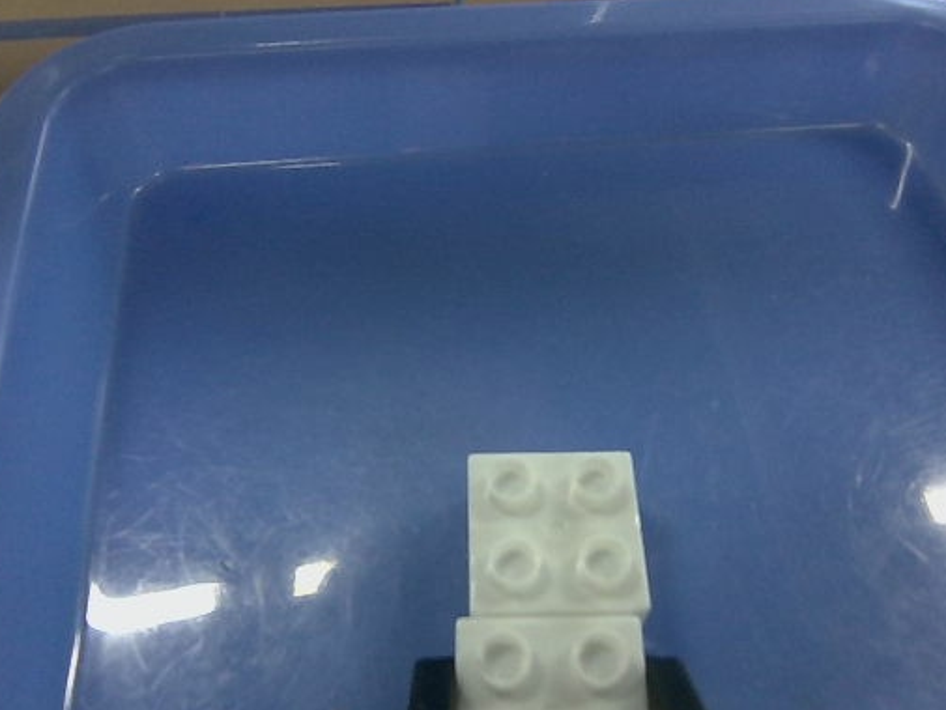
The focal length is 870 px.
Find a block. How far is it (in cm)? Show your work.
Location: (552, 516)
Edge pixels: (471, 537), (641, 534)
Size in pixels = √((641 - 471)² + (537 - 534)²) = 170 px
True size ≈ 3.1 cm
Distance from the camera = focal length · true size / size in pixels = 870 · 3.1 / 170 = 15.9 cm
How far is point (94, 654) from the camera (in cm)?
16.6
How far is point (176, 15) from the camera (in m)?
0.277
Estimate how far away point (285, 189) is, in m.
0.234
